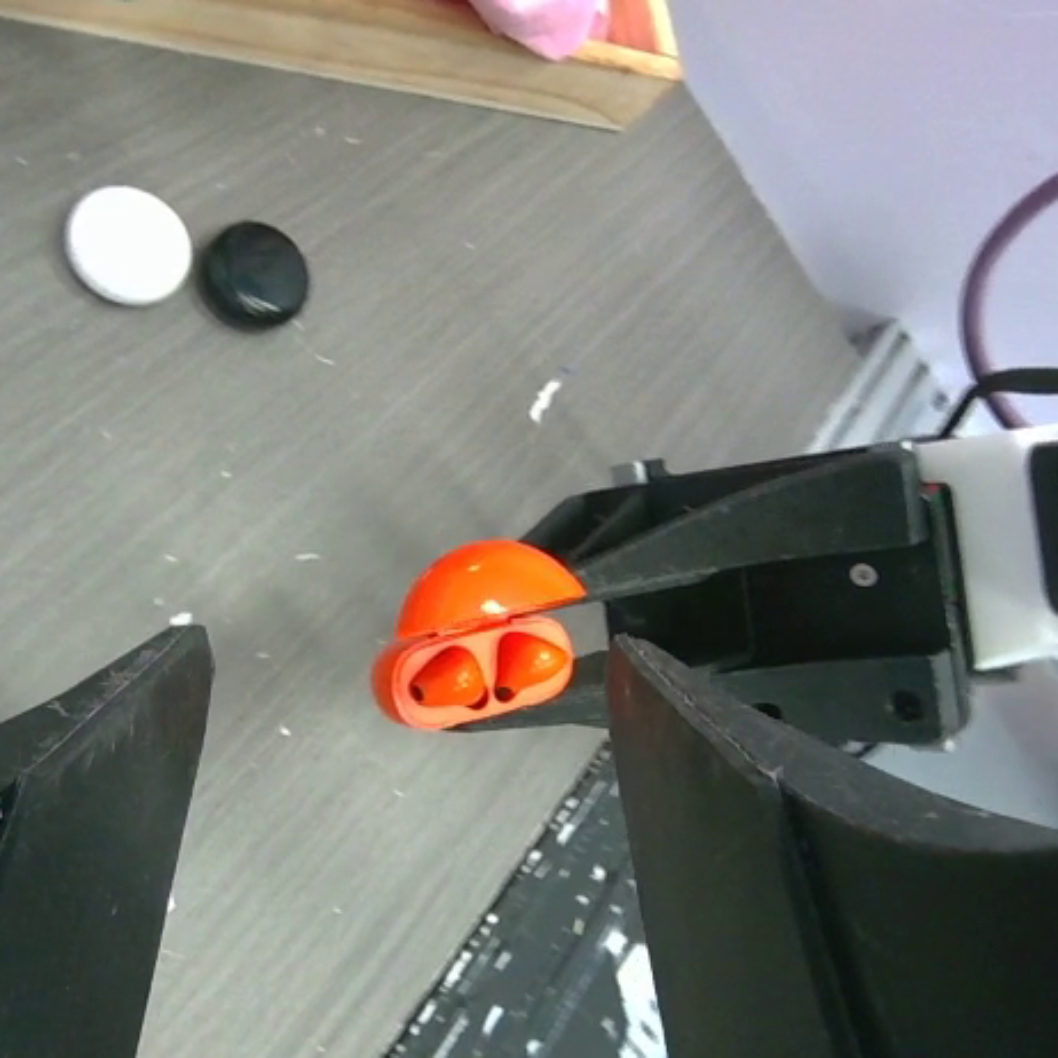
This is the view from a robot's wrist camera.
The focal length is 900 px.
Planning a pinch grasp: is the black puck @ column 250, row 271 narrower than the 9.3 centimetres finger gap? Yes.
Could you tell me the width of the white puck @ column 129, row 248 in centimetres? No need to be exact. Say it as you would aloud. Five centimetres.
